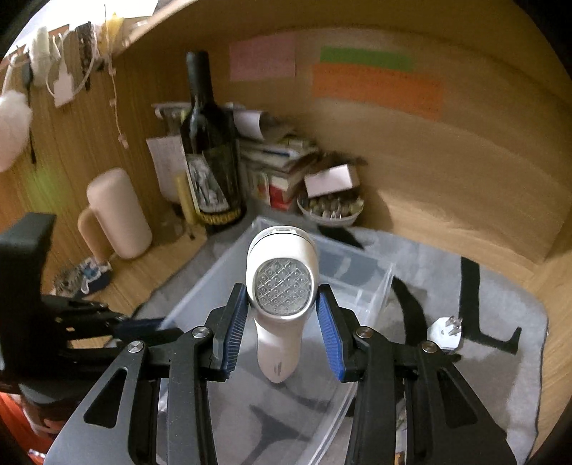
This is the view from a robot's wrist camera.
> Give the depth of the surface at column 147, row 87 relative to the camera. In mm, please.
278 mm
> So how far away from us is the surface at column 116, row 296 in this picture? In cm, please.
27.4 cm
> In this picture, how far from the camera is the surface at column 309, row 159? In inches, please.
12.6 in
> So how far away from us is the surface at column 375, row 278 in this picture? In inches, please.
8.5 in
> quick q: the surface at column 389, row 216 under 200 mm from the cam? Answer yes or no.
no
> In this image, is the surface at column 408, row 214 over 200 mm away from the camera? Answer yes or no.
yes
